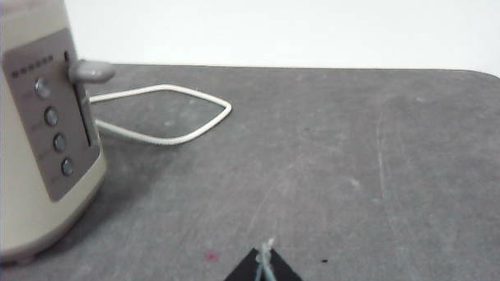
**Which way must you shift to be aligned with the button @ (51, 116): left or right?
1) left 2) right**
1

**How much further along its pointing direction must the tool tip go to reach the level of the button @ (51, 116)?**
6 inches

